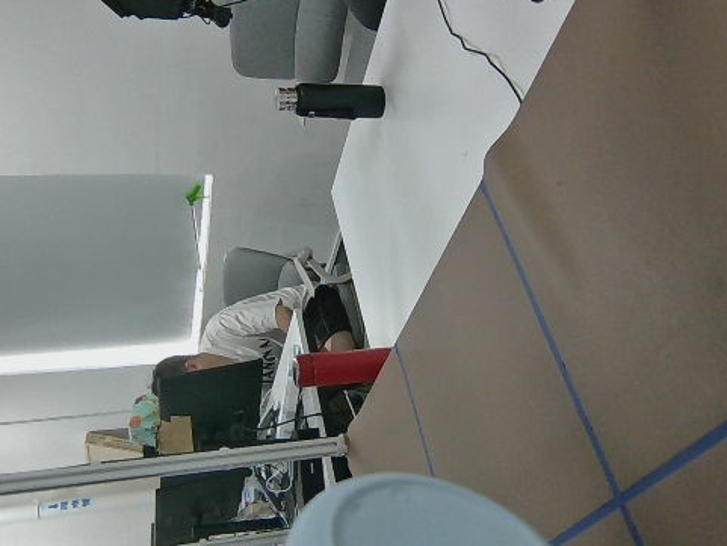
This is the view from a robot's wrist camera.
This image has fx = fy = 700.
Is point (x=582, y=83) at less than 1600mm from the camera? Yep
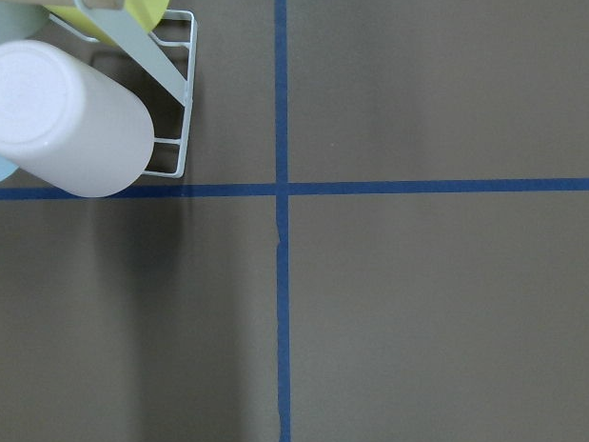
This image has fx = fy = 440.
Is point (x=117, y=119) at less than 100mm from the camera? Nope
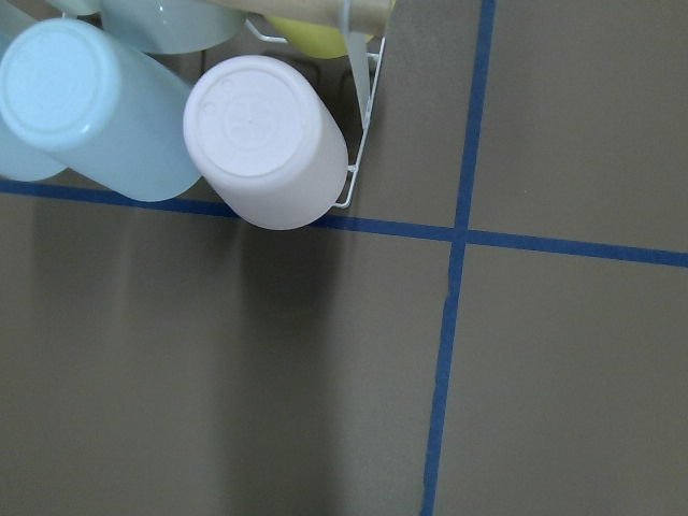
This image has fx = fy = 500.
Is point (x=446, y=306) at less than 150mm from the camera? Nope
